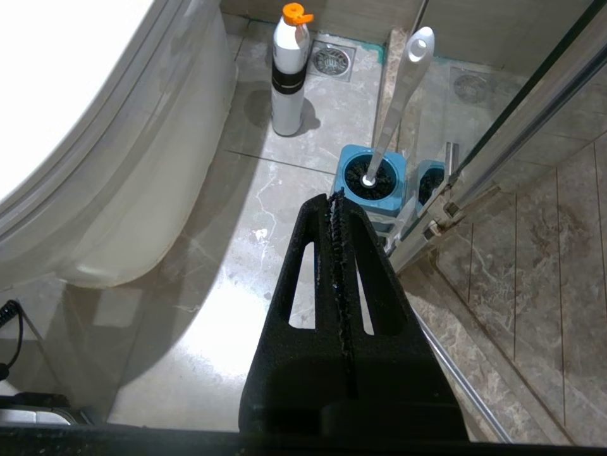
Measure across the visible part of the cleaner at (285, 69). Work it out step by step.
True size ≈ 5.6 cm
Opposite edges: (271, 69), (306, 70)
Apparent size = √((306 − 271)² + (70 − 69)²) = 35 px
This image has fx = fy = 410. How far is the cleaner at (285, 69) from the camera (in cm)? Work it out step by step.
Depth = focal length × true size / apparent size = 410 × 5.6 / 35 = 65.6 cm
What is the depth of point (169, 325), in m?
0.647
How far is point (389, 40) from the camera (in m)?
0.855
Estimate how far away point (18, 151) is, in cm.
29.2
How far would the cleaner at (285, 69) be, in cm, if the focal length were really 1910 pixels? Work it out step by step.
Depth = focal length × true size / apparent size = 1910 × 5.6 / 35 = 305.6 cm
